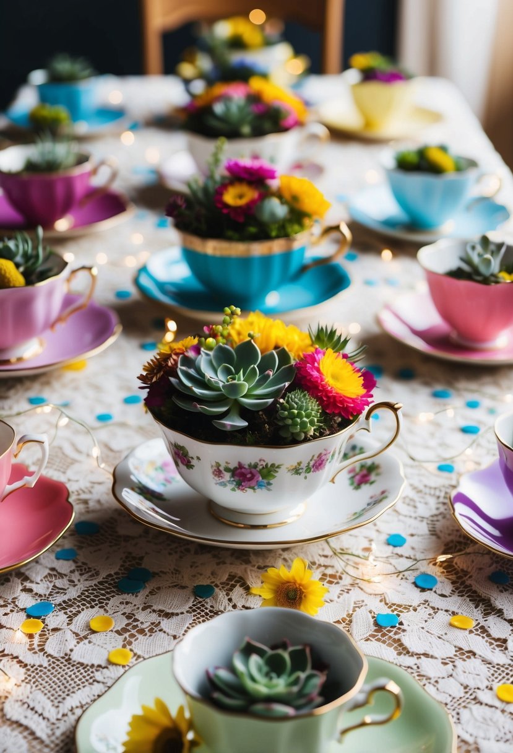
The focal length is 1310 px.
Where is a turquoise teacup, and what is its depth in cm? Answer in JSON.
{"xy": [254, 262], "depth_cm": 86.8}
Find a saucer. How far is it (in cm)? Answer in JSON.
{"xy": [198, 525], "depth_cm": 66.4}
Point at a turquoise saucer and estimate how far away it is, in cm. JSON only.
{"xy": [205, 305], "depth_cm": 90.0}
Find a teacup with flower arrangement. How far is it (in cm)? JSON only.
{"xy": [259, 412], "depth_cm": 63.8}
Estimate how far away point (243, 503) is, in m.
0.650
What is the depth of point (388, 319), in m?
0.884
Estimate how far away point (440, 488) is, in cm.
71.3
